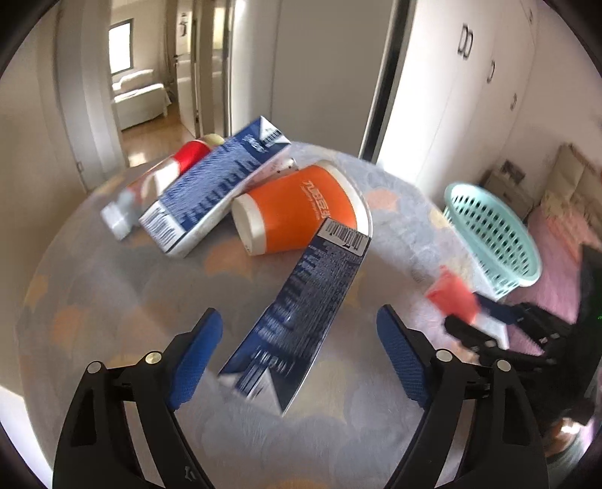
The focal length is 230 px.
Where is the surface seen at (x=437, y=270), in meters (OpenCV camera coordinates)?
(0.149, 0.023, 0.222)

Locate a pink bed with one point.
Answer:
(557, 263)

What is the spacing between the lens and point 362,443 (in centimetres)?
11.5

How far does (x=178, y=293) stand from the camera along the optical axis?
0.174 meters

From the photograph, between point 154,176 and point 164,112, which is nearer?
point 154,176

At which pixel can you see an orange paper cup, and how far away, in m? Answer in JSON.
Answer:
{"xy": [297, 207], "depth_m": 0.186}

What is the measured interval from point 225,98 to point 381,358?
3.239 feet

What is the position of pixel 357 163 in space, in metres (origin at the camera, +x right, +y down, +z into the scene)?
(0.087, -0.133, 0.333)

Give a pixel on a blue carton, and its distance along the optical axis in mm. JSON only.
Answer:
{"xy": [301, 316], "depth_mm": 125}

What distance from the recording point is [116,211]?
17.2 cm

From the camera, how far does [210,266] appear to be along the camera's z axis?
7.64 inches

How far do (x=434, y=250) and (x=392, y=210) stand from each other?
0.073 m

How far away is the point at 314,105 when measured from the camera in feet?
2.120

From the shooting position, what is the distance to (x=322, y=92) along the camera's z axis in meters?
0.590

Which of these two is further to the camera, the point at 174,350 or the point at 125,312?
the point at 125,312

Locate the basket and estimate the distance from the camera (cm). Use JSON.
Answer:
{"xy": [493, 237], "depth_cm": 42.5}

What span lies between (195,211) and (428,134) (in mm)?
775

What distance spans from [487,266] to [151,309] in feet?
1.380

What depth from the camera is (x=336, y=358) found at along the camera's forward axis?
157mm

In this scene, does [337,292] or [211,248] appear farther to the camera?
[211,248]

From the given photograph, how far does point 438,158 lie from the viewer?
796mm
